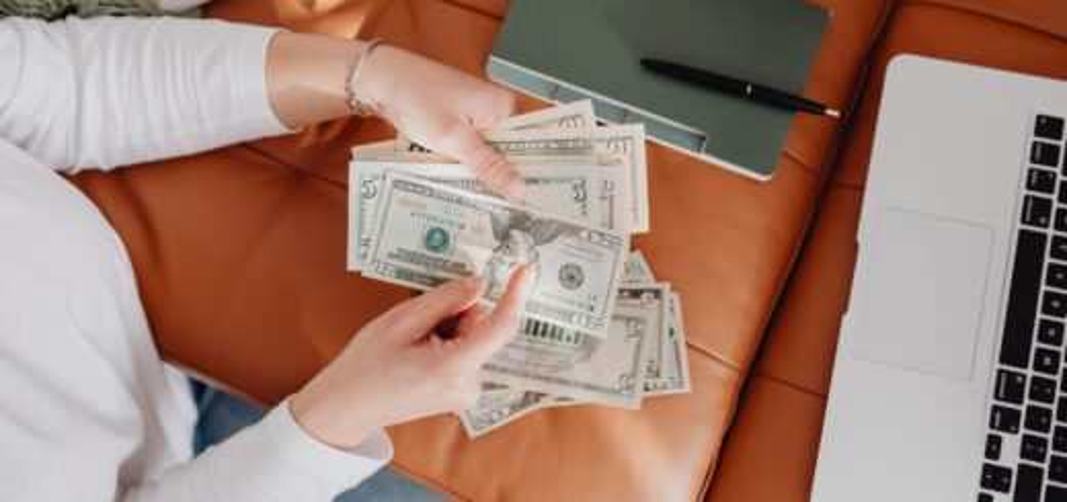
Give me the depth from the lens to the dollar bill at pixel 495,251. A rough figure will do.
91 cm
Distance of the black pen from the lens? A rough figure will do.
92 cm
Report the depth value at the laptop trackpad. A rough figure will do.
89 cm
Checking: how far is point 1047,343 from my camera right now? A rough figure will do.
87 cm
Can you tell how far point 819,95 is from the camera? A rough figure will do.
94 cm
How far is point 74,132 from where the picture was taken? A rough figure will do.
88 cm
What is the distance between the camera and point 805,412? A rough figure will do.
89 cm
